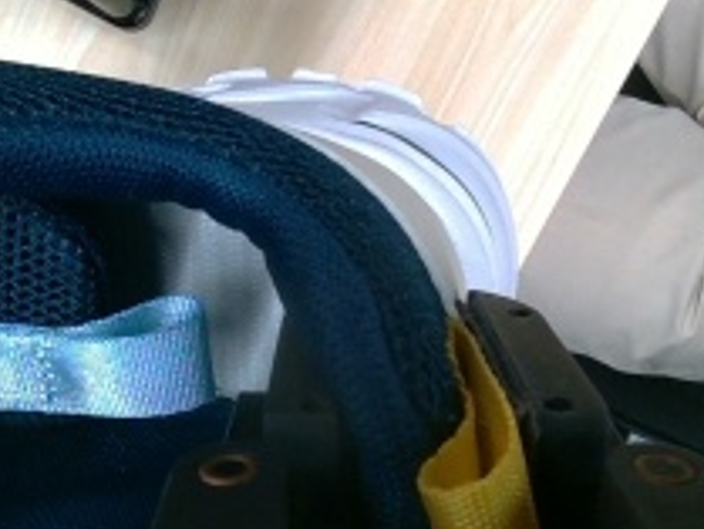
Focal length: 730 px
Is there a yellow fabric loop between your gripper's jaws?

Yes, a yellow fabric loop is between the jaws.

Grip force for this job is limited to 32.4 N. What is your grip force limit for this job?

32.4 N.

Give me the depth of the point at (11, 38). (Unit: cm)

37 cm.

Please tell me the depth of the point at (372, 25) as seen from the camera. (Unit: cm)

39 cm.

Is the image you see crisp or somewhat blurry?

Somewhat blurry.

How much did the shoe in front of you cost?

Can't tell from the photo.

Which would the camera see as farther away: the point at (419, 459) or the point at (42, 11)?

The point at (42, 11).

